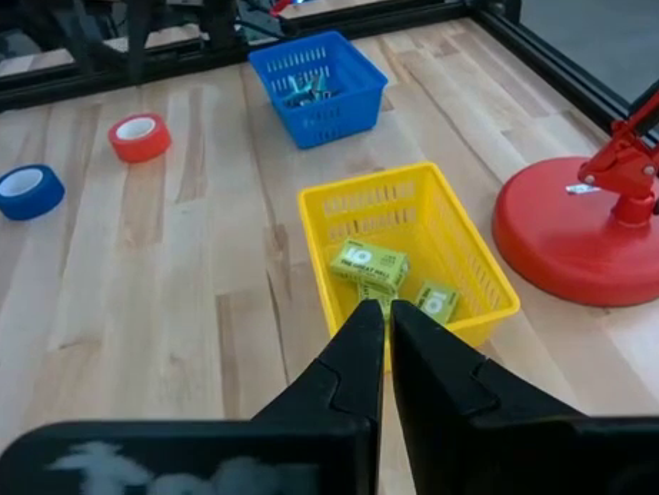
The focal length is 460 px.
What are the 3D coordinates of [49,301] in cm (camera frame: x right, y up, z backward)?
(-22.8, -4.4, -38.5)

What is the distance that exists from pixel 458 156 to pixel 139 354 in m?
0.33

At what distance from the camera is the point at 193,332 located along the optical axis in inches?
13.62

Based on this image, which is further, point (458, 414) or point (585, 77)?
point (585, 77)

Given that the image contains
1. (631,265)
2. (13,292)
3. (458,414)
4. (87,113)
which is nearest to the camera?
(458,414)

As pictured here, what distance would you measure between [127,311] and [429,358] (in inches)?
13.40

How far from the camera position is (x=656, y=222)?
32.7 cm

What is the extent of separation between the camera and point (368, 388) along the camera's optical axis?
0.07m

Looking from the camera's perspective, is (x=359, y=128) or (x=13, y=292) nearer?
(x=13, y=292)

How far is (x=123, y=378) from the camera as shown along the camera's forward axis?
327 millimetres

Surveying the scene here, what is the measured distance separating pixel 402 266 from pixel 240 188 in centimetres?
20.4

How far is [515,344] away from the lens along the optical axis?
308mm

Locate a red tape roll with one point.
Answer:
(140, 136)

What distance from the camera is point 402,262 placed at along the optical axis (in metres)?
0.33

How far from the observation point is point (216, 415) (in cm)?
29.8

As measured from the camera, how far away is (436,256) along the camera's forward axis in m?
0.36

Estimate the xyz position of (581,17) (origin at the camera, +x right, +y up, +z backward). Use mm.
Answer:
(1259, 1147, -2245)

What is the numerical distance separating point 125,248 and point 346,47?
0.32m
